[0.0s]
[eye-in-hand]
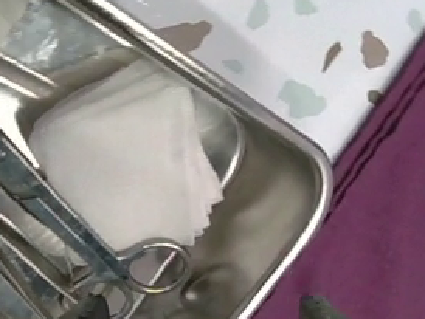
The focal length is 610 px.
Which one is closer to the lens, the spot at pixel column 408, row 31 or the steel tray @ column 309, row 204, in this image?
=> The steel tray @ column 309, row 204.
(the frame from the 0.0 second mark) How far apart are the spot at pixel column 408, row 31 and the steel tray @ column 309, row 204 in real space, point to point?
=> 9.3 centimeters.
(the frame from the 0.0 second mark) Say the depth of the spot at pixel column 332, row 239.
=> 28.6 centimeters.
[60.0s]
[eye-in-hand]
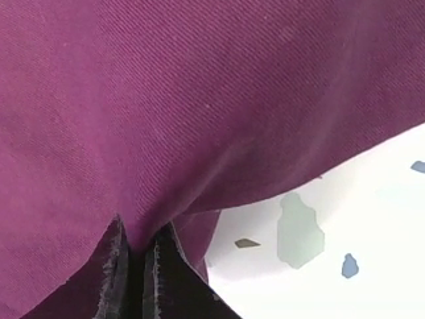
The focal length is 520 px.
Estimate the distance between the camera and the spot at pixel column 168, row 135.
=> 11.4 centimeters.
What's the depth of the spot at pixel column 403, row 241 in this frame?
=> 20.7 centimeters.
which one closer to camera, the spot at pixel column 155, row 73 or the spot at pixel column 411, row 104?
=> The spot at pixel column 155, row 73.
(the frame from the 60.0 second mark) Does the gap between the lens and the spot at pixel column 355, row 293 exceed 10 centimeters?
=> Yes.
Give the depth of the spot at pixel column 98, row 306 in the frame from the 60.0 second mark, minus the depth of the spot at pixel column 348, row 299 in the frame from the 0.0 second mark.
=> -23.7 centimeters.
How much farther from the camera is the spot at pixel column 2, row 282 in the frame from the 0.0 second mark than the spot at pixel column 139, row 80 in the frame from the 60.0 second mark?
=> 9.3 centimeters.
